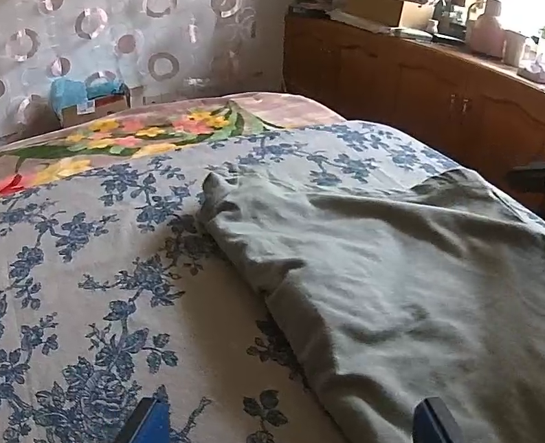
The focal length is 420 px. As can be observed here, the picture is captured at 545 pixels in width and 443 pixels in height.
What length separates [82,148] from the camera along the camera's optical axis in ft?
3.45

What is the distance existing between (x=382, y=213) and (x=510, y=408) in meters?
0.16

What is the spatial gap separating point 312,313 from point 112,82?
6.285 feet

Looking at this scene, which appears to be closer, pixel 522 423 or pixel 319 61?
pixel 522 423

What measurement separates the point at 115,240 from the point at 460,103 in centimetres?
143.4

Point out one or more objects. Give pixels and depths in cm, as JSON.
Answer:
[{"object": "cluttered wooden cabinet", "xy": [439, 87], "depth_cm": 145.7}]

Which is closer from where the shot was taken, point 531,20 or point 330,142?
point 330,142

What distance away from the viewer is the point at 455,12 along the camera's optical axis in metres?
1.63

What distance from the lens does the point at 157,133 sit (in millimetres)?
1154

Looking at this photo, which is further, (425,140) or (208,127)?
(425,140)

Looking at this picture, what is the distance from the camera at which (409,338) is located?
0.635 feet

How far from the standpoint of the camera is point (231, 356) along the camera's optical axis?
19.4cm

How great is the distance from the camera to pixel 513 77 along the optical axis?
1.18 m

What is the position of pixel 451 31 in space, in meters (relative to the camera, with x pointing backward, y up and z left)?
(-1.657, 0.886, -0.769)

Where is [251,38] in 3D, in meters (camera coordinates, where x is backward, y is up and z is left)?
(-2.056, 0.949, 0.114)

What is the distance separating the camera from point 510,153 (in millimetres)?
1264

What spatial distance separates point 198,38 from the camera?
1930mm

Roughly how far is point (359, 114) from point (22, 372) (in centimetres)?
184.3
